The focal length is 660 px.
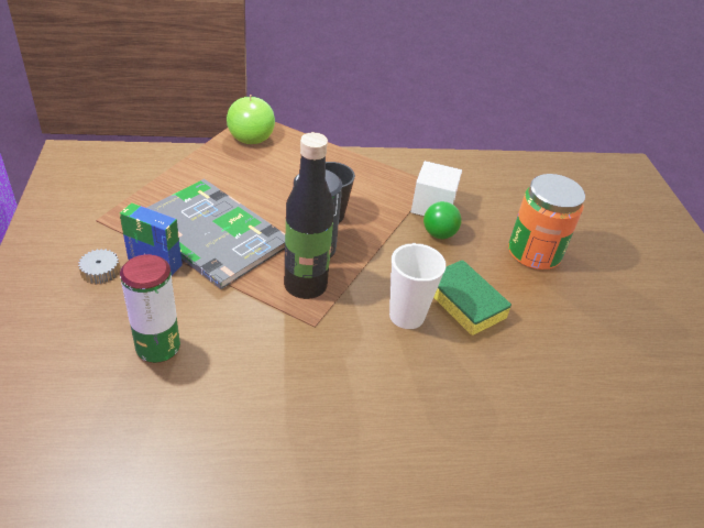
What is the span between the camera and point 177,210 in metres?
0.980

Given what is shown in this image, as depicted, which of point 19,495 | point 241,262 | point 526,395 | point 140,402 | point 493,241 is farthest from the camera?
point 493,241

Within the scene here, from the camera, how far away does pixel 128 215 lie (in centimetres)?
85.9

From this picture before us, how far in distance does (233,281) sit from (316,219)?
0.175m

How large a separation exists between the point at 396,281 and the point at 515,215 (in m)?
0.346

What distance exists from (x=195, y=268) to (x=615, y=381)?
57.2 centimetres

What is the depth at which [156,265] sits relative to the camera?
2.375ft

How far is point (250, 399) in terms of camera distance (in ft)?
2.516

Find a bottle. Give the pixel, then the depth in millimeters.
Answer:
[309, 223], 800 millimeters

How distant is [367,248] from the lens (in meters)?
0.977

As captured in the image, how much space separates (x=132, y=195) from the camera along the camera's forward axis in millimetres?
1018

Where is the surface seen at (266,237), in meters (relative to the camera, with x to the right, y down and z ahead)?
(-0.123, -0.039, 0.954)

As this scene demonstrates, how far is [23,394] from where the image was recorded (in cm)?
74.5

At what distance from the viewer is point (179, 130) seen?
2430 mm

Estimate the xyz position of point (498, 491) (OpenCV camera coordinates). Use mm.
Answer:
(158, 244, 710)

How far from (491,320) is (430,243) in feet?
0.583

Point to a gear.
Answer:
[99, 266]

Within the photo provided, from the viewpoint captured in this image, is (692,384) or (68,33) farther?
(68,33)

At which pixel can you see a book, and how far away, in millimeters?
[219,232], 952 millimeters

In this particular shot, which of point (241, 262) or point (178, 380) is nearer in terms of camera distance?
point (178, 380)

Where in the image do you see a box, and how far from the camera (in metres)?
(151,234), 0.861 metres
